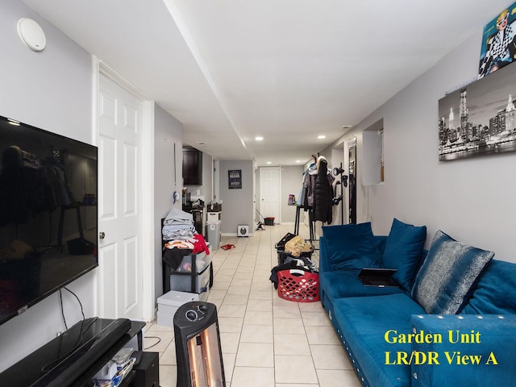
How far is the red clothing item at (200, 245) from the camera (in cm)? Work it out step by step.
Edges: (198, 233), (198, 253)
True span ≈ 21.5 cm
Apparent span = 253 - 233 = 20 px
Focal length ≈ 260 px
Depth = focal length × true span / apparent span = 260 × 21.5 / 20 = 279.5 cm
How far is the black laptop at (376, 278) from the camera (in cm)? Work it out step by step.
Edges: (358, 277), (393, 278)
True span ≈ 30.6 cm
Apparent span = √((393 - 358)² + (278 - 277)²) = 35 px
Depth = focal length × true span / apparent span = 260 × 30.6 / 35 = 227.3 cm
